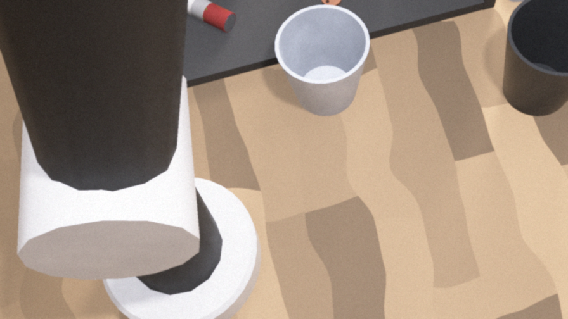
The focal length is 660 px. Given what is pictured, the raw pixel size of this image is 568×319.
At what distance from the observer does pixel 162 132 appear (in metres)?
0.326

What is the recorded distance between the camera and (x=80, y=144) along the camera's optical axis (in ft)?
0.992

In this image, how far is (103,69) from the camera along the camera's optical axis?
25.1 centimetres

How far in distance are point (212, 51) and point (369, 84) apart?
15.9 cm

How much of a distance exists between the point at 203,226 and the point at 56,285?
187 millimetres

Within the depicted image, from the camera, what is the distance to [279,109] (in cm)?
64.2

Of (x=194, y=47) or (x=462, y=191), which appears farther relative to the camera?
(x=194, y=47)

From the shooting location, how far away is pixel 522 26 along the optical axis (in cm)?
58.2

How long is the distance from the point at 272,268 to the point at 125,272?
0.181 meters

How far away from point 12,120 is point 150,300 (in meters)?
0.261

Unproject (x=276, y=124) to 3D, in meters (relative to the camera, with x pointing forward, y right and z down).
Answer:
(0.635, -0.008, -0.034)

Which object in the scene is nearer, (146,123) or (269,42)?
(146,123)

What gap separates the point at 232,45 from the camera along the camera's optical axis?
26.19 inches

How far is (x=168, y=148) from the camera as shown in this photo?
13.75 inches

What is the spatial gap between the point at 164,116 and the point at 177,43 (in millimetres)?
47

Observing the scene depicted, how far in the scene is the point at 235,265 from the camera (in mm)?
543

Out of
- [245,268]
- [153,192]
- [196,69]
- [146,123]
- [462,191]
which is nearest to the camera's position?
[146,123]

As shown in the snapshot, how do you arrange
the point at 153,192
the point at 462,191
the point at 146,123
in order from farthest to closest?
the point at 462,191 → the point at 153,192 → the point at 146,123

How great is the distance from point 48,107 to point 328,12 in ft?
1.185

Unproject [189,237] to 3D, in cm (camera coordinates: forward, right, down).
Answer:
(37.9, -5.4, 4.5)

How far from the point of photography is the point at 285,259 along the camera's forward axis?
57.7 centimetres

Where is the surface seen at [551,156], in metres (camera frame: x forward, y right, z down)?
(0.592, 0.238, -0.003)

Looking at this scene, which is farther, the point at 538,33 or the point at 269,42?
the point at 269,42
